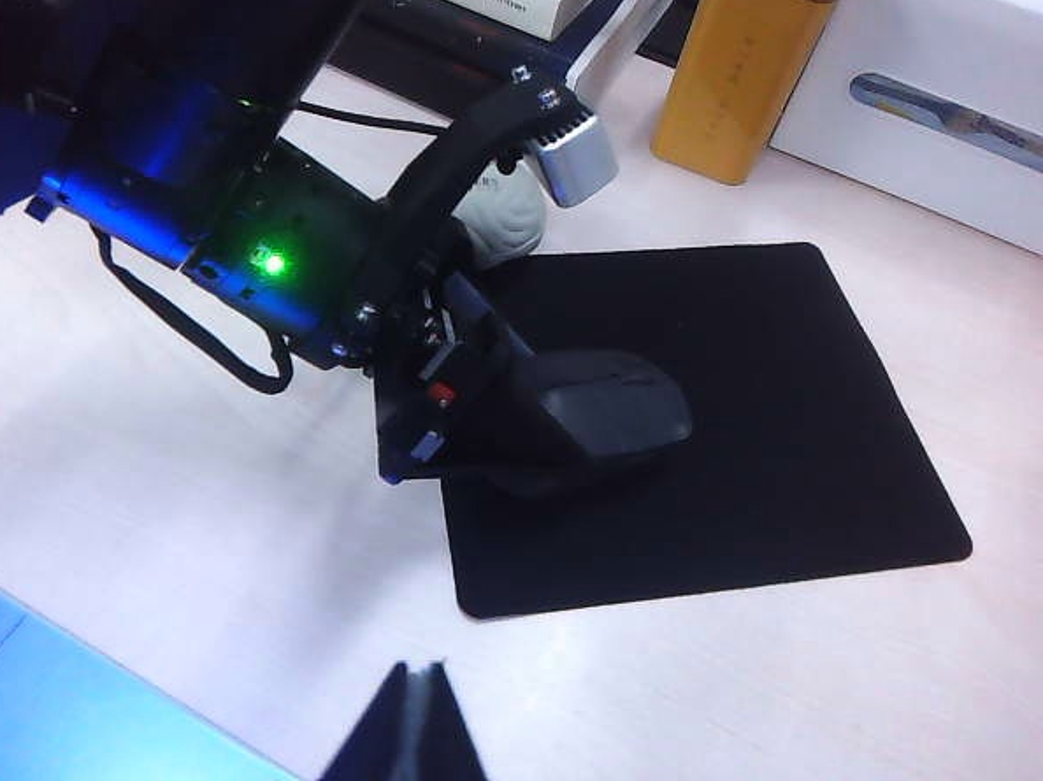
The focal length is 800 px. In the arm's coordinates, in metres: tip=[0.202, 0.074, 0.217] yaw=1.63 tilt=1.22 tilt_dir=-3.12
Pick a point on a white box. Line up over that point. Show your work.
White box: pixel (938, 86)
Spot straight below the gripper: below the picture
Gap right in the picture ≈ 0.245 m
Gap up in the picture ≈ 0.342 m
Picture right, in the arm's axes = (cos(yaw), sin(yaw)) = (cos(1.63), sin(1.63)) = (-0.059, 0.998)
Picture up, in the arm's axes = (-sin(yaw), cos(yaw)) = (-0.998, -0.059)
Move = gap right × picture right + gap up × picture up = 0.245 × (-0.059, 0.998) + 0.342 × (-0.998, -0.059) = (-0.356, 0.224) m
Target = tip + move = (0.202, 0.074) + (-0.356, 0.224) = (-0.154, 0.298) m
Length of the move = √((-0.356)² + 0.224²) = 0.421 m
Already lined up (within 0.02 m)? 0.421 ≥ 0.02, so no
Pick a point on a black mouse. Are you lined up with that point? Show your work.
Black mouse: pixel (608, 409)
Spot straight below the gripper: below the picture
Gap right in the picture ≈ 0.068 m
Gap up in the picture ≈ 0.147 m
Picture right, in the arm's axes = (cos(yaw), sin(yaw)) = (cos(1.63), sin(1.63)) = (-0.059, 0.998)
Picture up, in the arm's axes = (-sin(yaw), cos(yaw)) = (-0.998, -0.059)
Move = gap right × picture right + gap up × picture up = 0.068 × (-0.059, 0.998) + 0.147 × (-0.998, -0.059) = (-0.151, 0.059) m
Target = tip + move = (0.202, 0.074) + (-0.151, 0.059) = (0.051, 0.133) m
Length of the move = √((-0.151)² + 0.059²) = 0.162 m
Lined up (within 0.02 m)? 0.162 ≥ 0.02, so no
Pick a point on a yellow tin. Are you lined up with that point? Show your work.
Yellow tin: pixel (748, 44)
Spot straight below the gripper: below the picture
Gap right in the picture ≈ 0.140 m
Gap up in the picture ≈ 0.342 m
Picture right, in the arm's axes = (cos(yaw), sin(yaw)) = (cos(1.63), sin(1.63)) = (-0.059, 0.998)
Picture up, in the arm's axes = (-sin(yaw), cos(yaw)) = (-0.998, -0.059)
Move = gap right × picture right + gap up × picture up = 0.140 × (-0.059, 0.998) + 0.342 × (-0.998, -0.059) = (-0.350, 0.120) m
Target = tip + move = (0.202, 0.074) + (-0.350, 0.120) = (-0.148, 0.194) m
Length of the move = √((-0.350)² + 0.120²) = 0.370 m
Lined up (within 0.02 m)? 0.370 ≥ 0.02, so no
